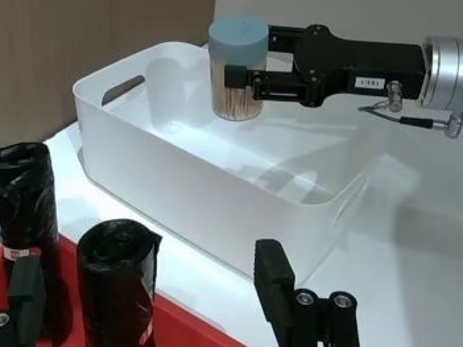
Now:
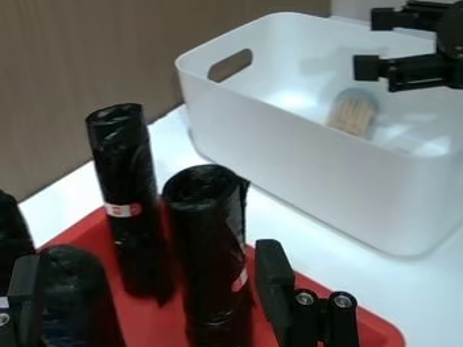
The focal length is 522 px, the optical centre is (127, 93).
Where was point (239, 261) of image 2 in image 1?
[147, 315]
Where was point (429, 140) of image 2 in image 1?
[299, 172]
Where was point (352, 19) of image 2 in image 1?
hidden
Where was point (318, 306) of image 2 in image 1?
on the gripper
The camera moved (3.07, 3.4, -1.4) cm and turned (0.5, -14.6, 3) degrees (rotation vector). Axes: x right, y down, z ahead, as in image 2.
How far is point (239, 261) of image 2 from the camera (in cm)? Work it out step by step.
Same point in image 1: (147, 315)
Lens distortion: small
Corrected for the turn = (147, 315) rotated by (-0.5, 14.6, -3) degrees = (297, 326)
Parallax in y = 326 - 261 = 65 px
Pixels from centre = 326 - 93 = 233 px
Depth = (focal length * move down - pixels from centre * move ahead) / parallax = (522 * 3.4 - 233 * (-1.4)) / 65 = (1774.8 - (-326.2)) / 65 = 2101 / 65 = 32.3 cm
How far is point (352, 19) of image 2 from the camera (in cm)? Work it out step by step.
Same point in image 1: hidden, so can't triangulate
Estimated depth: about 88.9 cm
